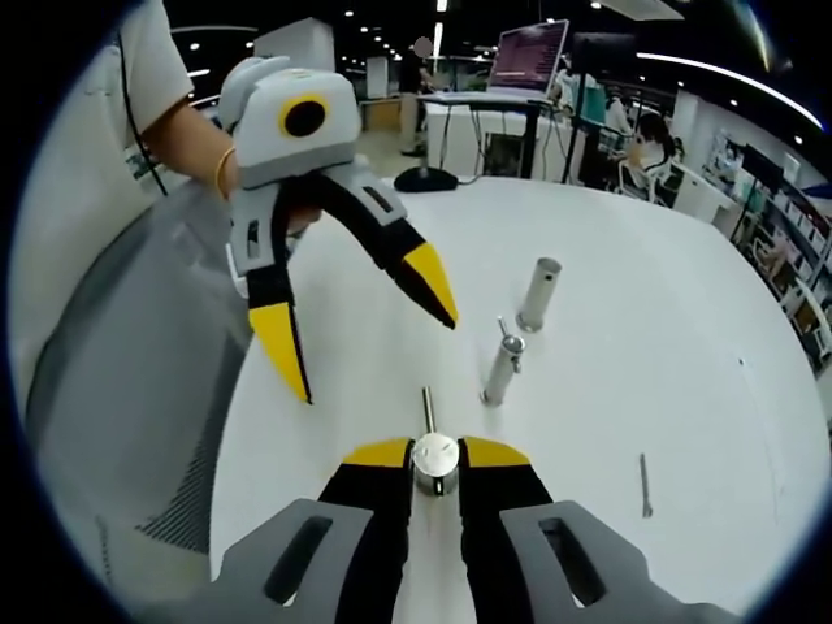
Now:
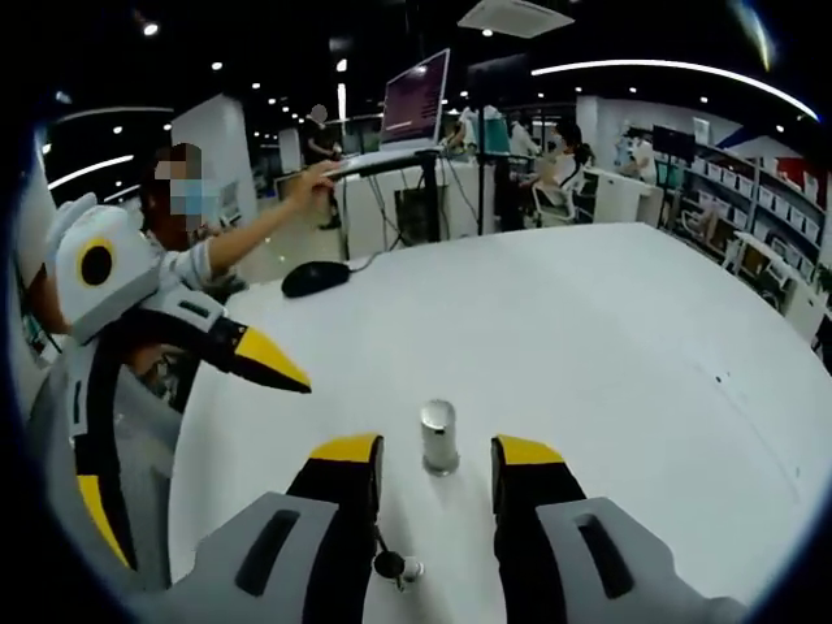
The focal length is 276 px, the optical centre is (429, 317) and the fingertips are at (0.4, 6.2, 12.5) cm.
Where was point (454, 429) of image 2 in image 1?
[555, 284]
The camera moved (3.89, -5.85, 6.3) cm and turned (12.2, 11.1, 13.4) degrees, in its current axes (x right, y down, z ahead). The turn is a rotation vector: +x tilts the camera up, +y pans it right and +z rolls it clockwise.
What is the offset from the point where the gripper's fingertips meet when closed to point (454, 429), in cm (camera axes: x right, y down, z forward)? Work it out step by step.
In image 1: (555, 284)
Lens distortion: too large to triangulate
Depth by eye ≈ 13.9 cm
Right of the camera ≈ 1.3 cm
Down from the camera ≈ 6.0 cm
From the fingertips = (right, down, depth) - fingertips = (1.3, 6.0, 13.9) - (0.4, 6.2, 12.5) = (0.9, -0.2, 1.4) cm
If I closed now, would that point be between the fingertips? maybe
